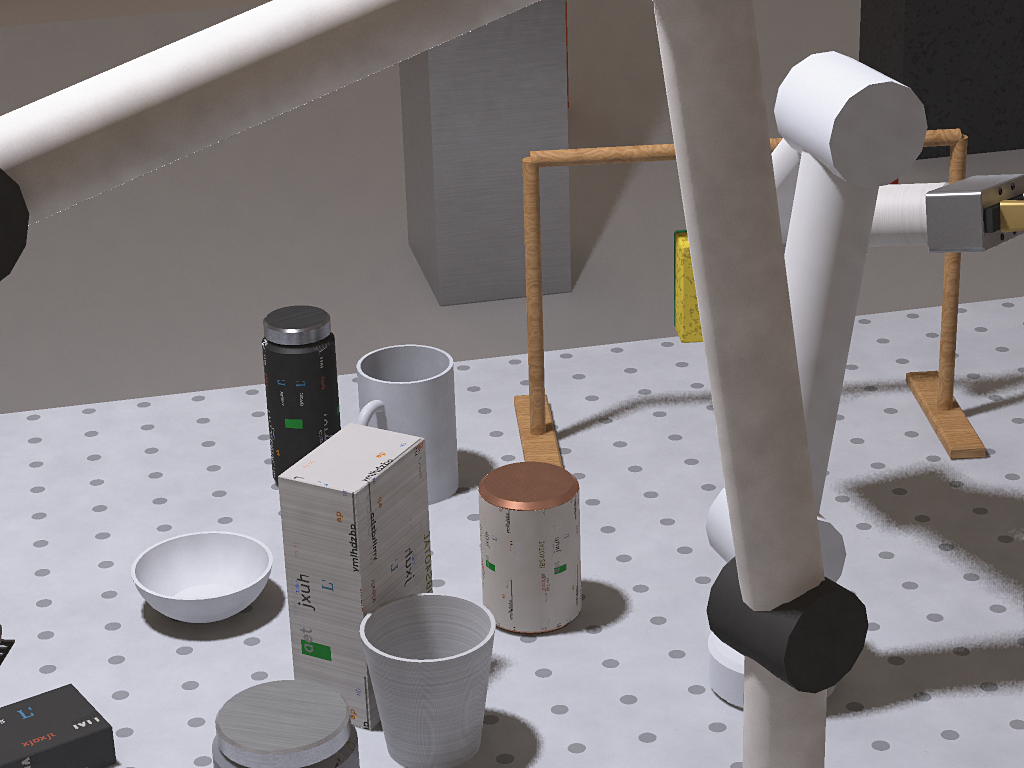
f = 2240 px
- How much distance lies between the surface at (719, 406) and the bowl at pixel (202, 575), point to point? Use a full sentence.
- The direct distance between the surface at (719, 406) and the bowl at pixel (202, 575) works out to 0.61 metres.
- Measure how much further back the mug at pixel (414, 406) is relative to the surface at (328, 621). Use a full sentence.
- With the surface at (328, 621) set to zero depth, the mug at pixel (414, 406) sits at 0.29 metres.
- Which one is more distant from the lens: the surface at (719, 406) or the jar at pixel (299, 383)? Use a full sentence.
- In terms of distance to the camera, between the surface at (719, 406) and the jar at pixel (299, 383) the larger belongs to the jar at pixel (299, 383).
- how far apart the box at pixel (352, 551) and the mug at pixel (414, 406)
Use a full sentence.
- Measured point to point, the box at pixel (352, 551) and the mug at pixel (414, 406) are 0.34 metres apart.
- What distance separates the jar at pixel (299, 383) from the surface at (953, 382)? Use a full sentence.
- The distance of the jar at pixel (299, 383) from the surface at (953, 382) is about 0.57 metres.
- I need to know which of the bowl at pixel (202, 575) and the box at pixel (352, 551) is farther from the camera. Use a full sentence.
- Of the bowl at pixel (202, 575) and the box at pixel (352, 551), the one with the larger depth is the bowl.
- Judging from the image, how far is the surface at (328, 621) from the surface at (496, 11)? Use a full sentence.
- The actual distance between the surface at (328, 621) and the surface at (496, 11) is close to 0.57 metres.
